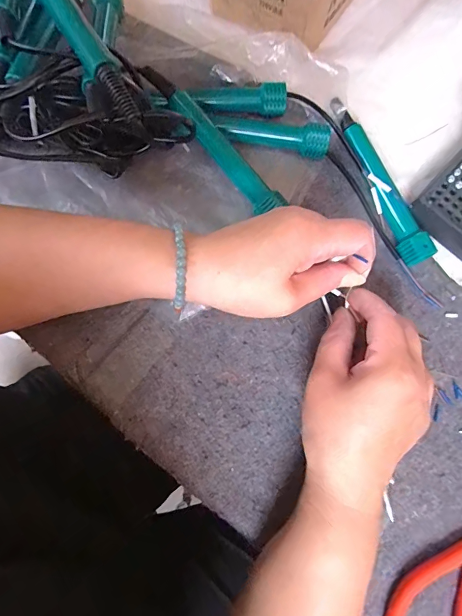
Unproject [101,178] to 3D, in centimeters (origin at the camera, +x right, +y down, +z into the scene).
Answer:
(-10.1, -10.1, 30.1)

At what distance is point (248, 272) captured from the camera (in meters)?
0.220

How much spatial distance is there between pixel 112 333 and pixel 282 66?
0.811 ft

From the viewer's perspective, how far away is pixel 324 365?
0.234m

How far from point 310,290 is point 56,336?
0.184 metres

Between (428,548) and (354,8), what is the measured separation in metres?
0.443

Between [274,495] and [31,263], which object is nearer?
[31,263]

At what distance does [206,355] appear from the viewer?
0.279 metres

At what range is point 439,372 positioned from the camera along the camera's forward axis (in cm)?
28.4

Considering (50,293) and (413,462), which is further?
(413,462)

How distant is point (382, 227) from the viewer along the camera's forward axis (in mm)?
302

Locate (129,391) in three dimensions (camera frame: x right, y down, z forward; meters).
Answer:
(-0.071, 0.059, 0.270)

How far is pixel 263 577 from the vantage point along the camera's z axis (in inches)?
8.71

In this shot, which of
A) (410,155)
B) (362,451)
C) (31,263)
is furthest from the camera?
(410,155)

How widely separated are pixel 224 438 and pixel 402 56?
0.351 metres

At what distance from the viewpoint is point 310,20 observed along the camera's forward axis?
0.304 m

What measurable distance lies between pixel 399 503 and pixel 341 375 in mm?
111

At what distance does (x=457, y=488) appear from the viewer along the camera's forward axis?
26.5 cm

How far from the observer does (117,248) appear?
233 mm

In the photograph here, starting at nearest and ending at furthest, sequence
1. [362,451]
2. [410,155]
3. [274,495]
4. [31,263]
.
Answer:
1. [362,451]
2. [31,263]
3. [274,495]
4. [410,155]

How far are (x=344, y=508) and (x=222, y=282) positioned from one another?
5.51 inches

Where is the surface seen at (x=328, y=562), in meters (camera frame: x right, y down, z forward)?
(0.052, 0.135, 0.205)

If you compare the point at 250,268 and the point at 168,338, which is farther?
the point at 168,338
